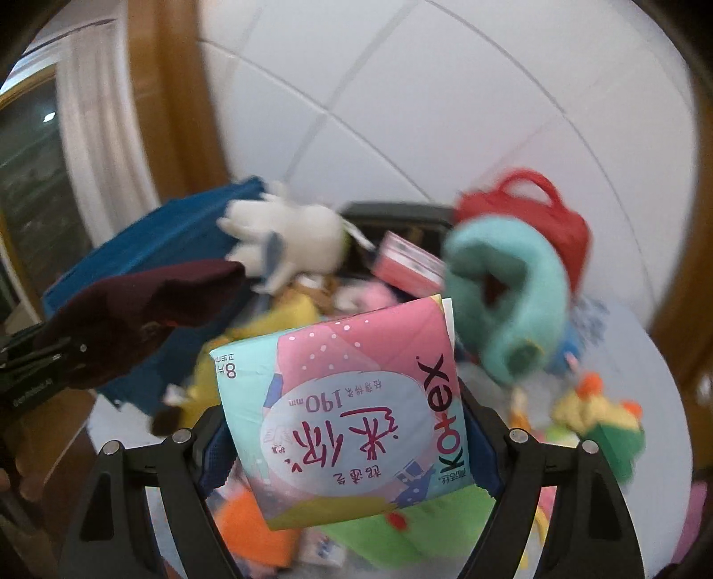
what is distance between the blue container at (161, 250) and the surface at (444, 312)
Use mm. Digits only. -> 467
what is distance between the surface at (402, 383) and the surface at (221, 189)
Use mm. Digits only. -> 761
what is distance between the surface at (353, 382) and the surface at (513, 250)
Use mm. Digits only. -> 339
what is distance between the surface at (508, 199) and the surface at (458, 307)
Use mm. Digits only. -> 241
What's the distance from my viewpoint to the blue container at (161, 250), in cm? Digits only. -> 38.0
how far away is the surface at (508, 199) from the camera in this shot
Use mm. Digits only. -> 439
